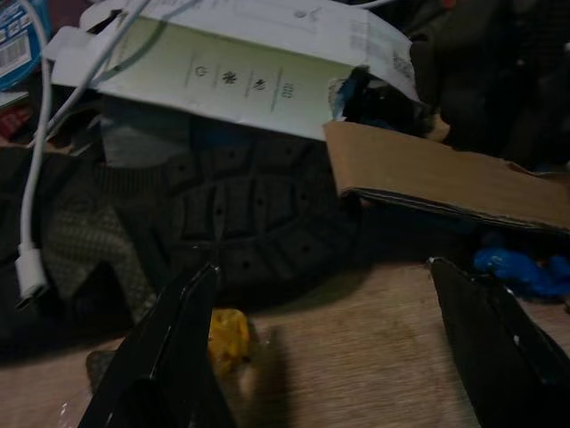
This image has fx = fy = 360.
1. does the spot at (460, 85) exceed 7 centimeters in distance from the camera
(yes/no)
Yes
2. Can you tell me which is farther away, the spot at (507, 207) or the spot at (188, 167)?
The spot at (188, 167) is deeper.
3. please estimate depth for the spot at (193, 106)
About 18.0 centimeters.
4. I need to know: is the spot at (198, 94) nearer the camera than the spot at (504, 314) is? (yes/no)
No
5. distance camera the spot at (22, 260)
Estimated at 14.3 centimeters.
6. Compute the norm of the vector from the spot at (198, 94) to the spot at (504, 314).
Roughly 16.2 centimeters in a straight line.
